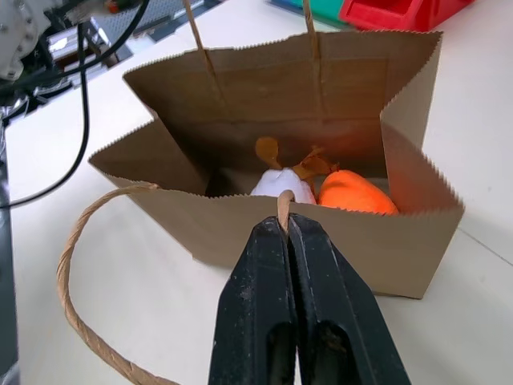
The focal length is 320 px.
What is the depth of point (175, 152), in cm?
27.6
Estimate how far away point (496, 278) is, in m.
0.227
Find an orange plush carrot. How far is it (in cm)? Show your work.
Pixel: (348, 192)
Edge pixels: (322, 185), (388, 197)
Size in the image = √((388 − 322)² + (197 − 185)²) = 67 px
Physical size ≈ 5.2 cm
Depth = focal length × physical size / size in the image = 320 × 5.2 / 67 = 24.8 cm
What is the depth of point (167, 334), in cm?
26.7
